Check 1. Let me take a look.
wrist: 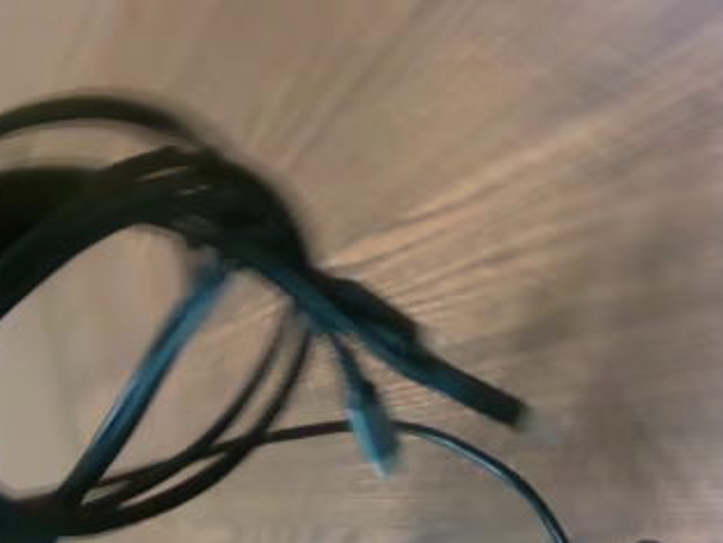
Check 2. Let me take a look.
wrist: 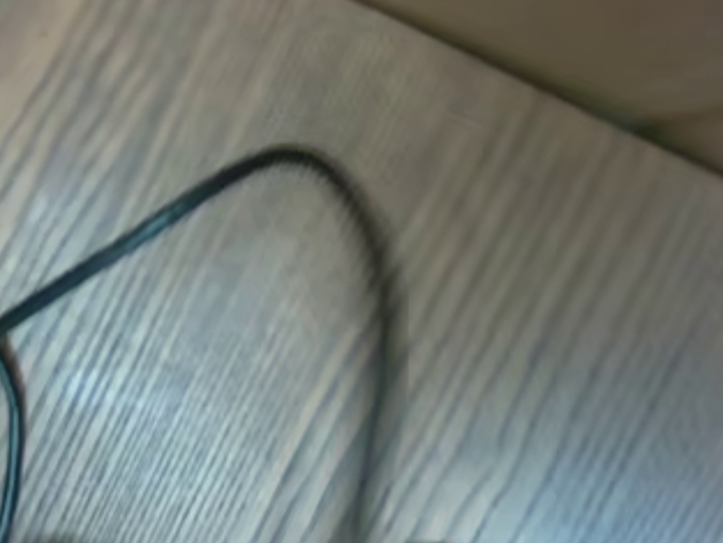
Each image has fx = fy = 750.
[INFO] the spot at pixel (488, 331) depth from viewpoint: 26.8 cm
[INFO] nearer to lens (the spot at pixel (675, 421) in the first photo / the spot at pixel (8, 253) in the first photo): the spot at pixel (8, 253) in the first photo
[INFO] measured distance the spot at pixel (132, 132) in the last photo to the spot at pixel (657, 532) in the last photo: 23.2 cm
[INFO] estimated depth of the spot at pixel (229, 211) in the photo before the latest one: 17.5 cm
